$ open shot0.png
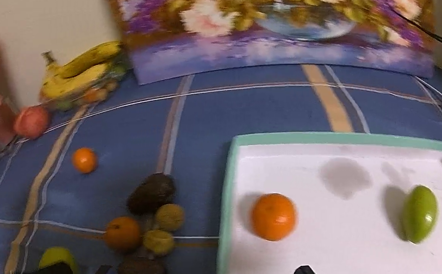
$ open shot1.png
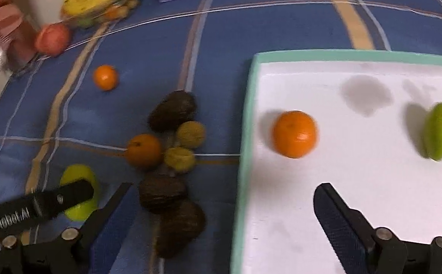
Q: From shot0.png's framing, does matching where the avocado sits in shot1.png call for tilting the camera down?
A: yes
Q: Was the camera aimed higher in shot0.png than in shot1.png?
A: yes
